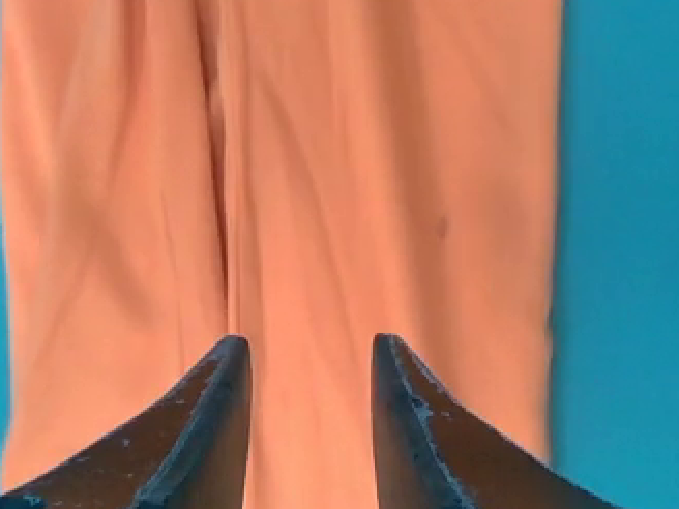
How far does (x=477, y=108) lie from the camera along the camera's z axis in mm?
242

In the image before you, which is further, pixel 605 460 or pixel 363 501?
pixel 363 501

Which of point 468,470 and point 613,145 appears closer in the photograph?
point 468,470

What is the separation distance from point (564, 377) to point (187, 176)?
0.139 metres

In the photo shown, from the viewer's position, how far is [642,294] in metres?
0.237

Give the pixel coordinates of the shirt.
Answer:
[288, 69]

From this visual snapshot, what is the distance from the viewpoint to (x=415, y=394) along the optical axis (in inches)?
4.40

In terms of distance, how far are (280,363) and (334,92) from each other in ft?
0.308

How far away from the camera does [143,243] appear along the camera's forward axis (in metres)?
0.289

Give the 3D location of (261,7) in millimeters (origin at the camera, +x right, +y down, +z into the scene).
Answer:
(-25, -78, 255)

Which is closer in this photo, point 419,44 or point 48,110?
point 419,44

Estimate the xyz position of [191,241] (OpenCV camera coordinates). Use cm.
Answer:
(-5.1, -0.5, 28.0)

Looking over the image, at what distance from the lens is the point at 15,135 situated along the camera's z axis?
304 mm

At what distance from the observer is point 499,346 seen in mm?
249

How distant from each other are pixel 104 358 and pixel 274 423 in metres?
0.072

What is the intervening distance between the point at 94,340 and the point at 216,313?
5.7 centimetres

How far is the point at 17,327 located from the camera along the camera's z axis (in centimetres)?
32.7

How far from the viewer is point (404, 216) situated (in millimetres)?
253
